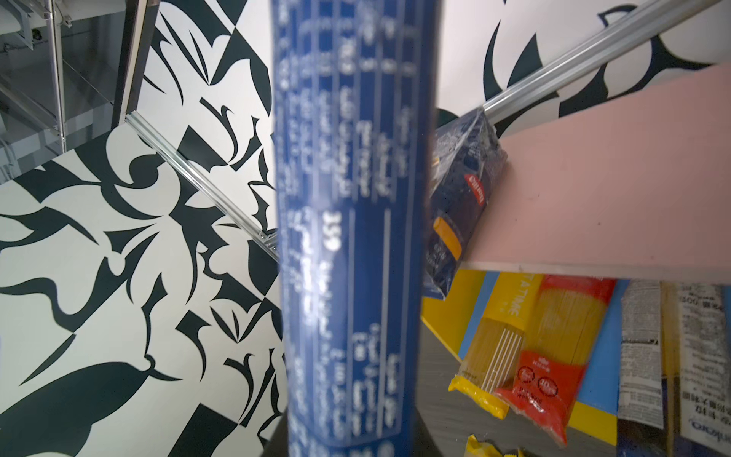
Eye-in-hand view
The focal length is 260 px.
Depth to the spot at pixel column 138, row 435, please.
Maybe 59.8 cm.

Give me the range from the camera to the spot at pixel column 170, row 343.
It's about 68.7 cm away.

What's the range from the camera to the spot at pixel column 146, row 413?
Somewhere near 61.7 cm.

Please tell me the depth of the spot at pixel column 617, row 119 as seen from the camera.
It's about 24.1 cm away.

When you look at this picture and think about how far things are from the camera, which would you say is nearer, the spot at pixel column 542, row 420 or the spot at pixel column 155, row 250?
Should be the spot at pixel column 542, row 420.

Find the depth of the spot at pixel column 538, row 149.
It's about 28.5 cm away.

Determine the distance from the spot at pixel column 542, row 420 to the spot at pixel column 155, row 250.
Approximately 89.2 cm.

